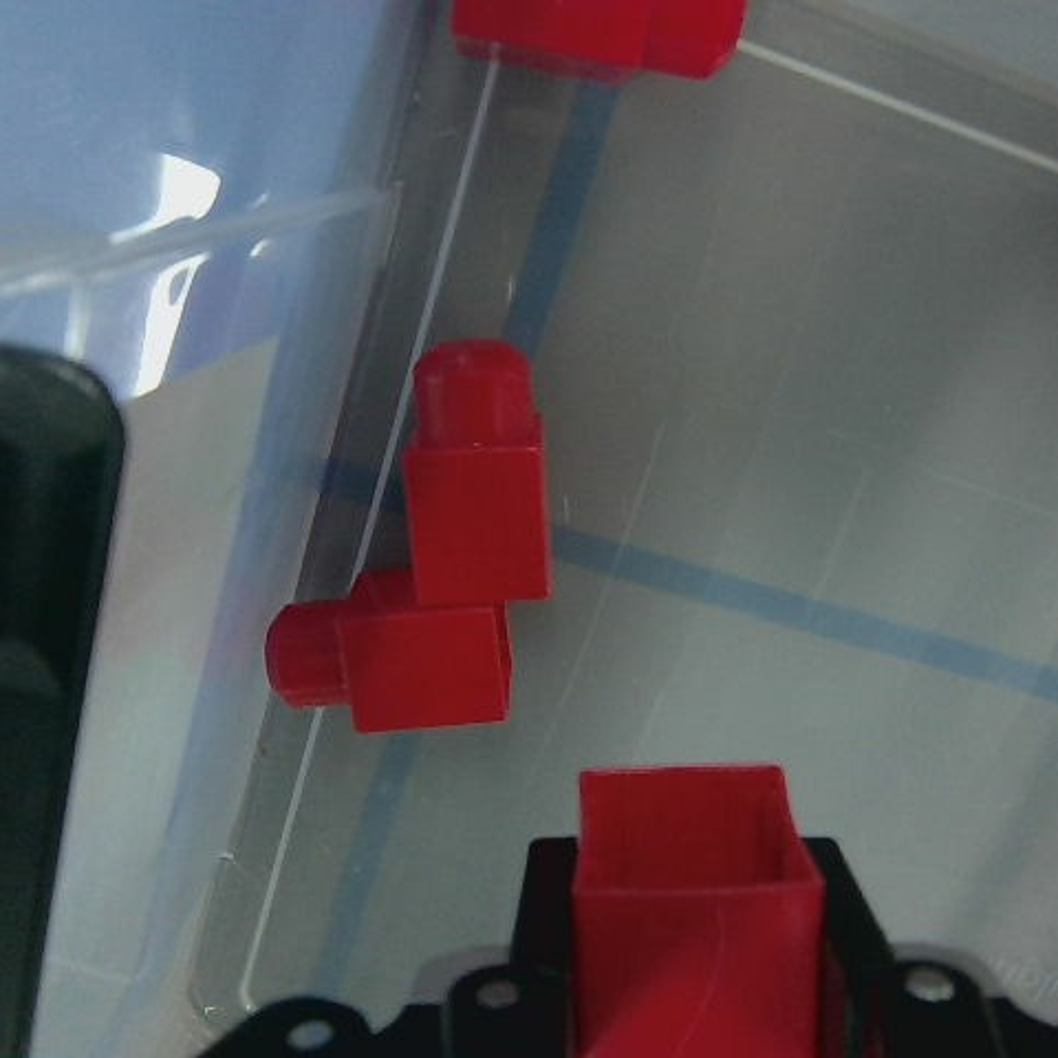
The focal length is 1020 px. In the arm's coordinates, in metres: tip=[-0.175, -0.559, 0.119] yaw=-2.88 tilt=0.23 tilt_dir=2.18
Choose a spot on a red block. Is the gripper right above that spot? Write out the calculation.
Red block: pixel (746, 990)
Where the gripper would land: (613, 596)
Error right in the picture: about 0.004 m
Error up in the picture: about 0.009 m, ignoring height (the point only appears below the landing spot because of the viewpoint)
Picture right, in the arm's axes = (cos(yaw), sin(yaw)) = (cos(-2.88), sin(-2.88)) = (-0.966, -0.259)
Picture up, in the arm's axes = (-sin(yaw), cos(yaw)) = (0.259, -0.966)
Move = error right * picture right + error up * picture up = 0.004 * (-0.966, -0.259) + 0.009 * (0.259, -0.966) = (-0.002, -0.010) m
Target = tip + move = (-0.175, -0.559) + (-0.002, -0.010) = (-0.177, -0.569) m
Length of the move = sqrt((-0.002)^2 + (-0.010)^2) = 0.010 m
Lined up (within 0.02 m)? 0.010 < 0.02, so yes
